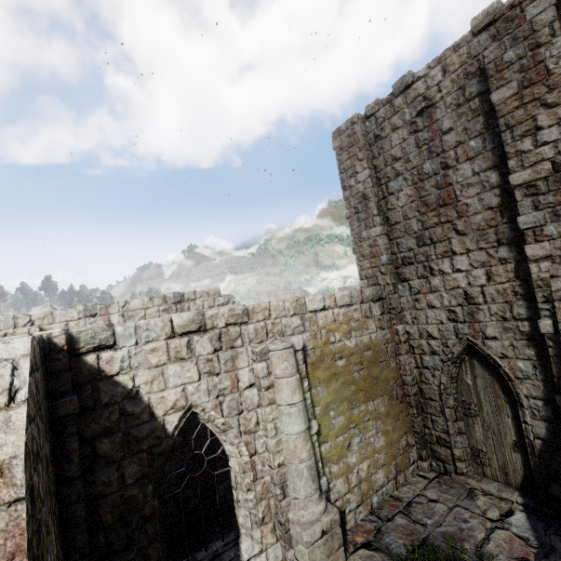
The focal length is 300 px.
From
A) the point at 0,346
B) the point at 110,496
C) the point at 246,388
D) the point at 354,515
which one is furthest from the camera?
the point at 354,515

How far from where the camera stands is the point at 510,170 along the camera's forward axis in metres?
6.73

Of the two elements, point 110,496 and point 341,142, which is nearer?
point 110,496

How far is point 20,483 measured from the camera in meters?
2.70

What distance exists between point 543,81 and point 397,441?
9739 mm

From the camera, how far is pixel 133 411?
5.42 m

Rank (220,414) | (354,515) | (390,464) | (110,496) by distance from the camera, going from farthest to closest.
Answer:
(390,464), (354,515), (220,414), (110,496)

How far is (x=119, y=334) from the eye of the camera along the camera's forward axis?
548cm

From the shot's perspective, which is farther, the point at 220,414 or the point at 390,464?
the point at 390,464

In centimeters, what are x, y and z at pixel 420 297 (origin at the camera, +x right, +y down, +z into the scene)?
(441, 52, 929)

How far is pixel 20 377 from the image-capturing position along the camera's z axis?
3.34 m

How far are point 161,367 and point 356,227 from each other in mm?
7886

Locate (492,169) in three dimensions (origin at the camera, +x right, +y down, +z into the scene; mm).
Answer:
(5287, -2759, 7339)

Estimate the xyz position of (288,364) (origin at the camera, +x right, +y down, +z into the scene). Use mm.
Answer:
(195, 1895, 6754)

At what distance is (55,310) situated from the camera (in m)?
8.25

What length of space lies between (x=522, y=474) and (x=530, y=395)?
230cm

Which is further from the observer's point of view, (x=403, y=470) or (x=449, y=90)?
(x=403, y=470)

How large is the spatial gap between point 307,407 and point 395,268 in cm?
547

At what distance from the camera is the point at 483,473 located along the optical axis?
28.0ft

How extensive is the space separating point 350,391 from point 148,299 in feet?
22.3

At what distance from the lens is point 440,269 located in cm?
868

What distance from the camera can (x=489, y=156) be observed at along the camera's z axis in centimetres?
736

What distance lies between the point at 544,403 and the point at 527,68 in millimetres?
7530
